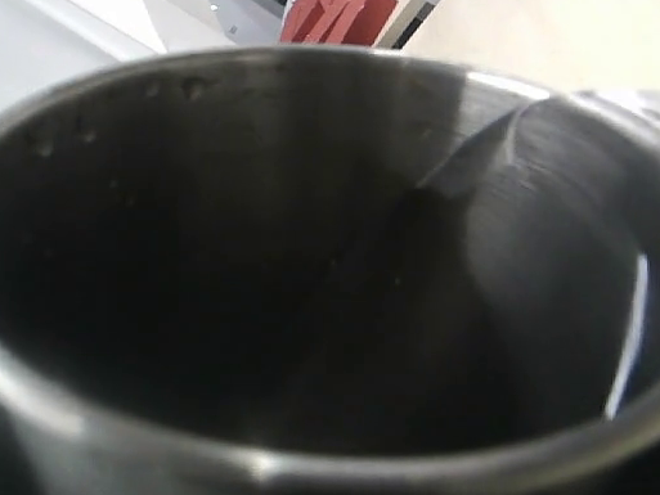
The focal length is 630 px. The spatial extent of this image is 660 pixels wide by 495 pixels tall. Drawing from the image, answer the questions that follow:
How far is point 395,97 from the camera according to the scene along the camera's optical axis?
0.424 ft

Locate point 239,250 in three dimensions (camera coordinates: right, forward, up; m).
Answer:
(-0.020, 0.141, -0.001)

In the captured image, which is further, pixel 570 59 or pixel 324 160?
pixel 570 59

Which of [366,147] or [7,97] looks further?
[7,97]

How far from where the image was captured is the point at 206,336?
0.471ft

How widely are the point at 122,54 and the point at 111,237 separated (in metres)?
0.615

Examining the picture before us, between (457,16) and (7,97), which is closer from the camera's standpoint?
(7,97)

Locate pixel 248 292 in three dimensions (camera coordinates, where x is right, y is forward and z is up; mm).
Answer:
(-19, 146, -10)

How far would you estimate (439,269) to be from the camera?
138mm

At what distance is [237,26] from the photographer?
297.0 cm

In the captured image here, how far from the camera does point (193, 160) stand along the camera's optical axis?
0.126 meters

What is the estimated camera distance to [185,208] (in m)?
0.130

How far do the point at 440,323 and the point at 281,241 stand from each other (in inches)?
1.56

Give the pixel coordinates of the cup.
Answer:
[323, 295]

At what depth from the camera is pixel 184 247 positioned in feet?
0.437

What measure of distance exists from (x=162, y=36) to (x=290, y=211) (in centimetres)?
61.5

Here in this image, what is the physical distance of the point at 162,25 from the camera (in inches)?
27.34
